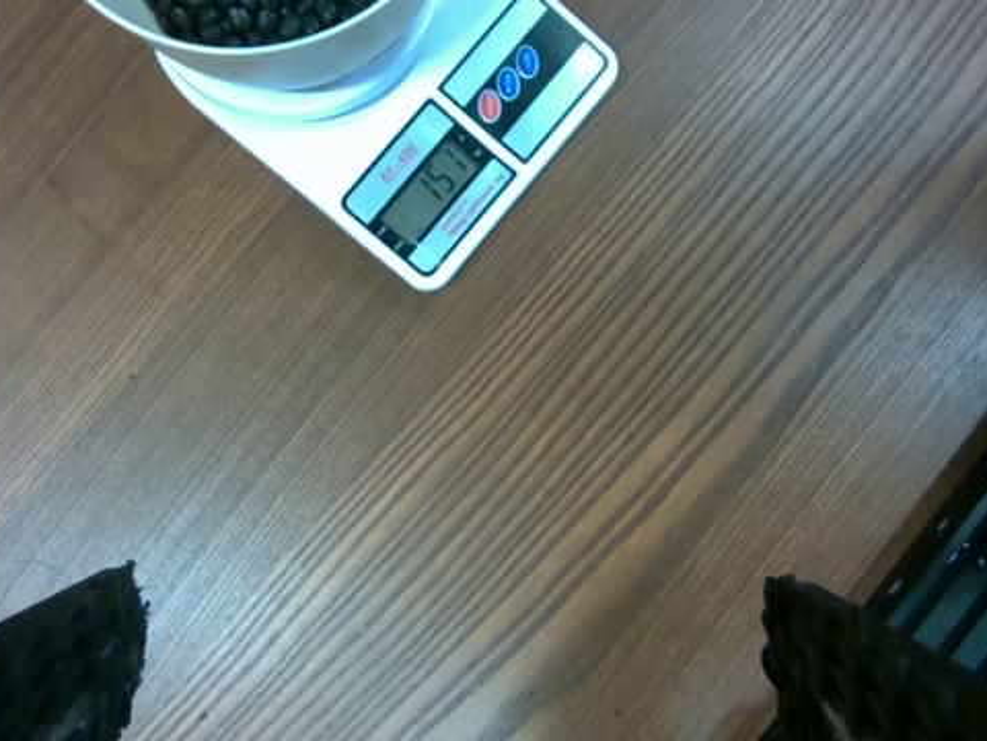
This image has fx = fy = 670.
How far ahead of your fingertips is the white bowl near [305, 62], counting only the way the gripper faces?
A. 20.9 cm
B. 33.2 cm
A. 20.9 cm

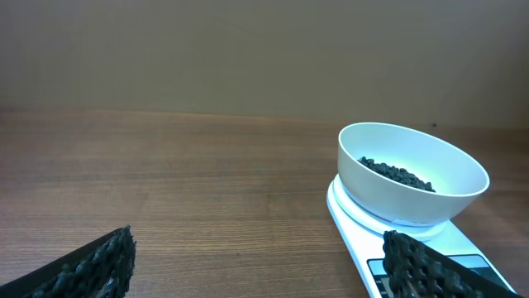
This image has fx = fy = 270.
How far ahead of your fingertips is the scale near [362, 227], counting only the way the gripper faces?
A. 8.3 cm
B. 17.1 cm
B. 17.1 cm

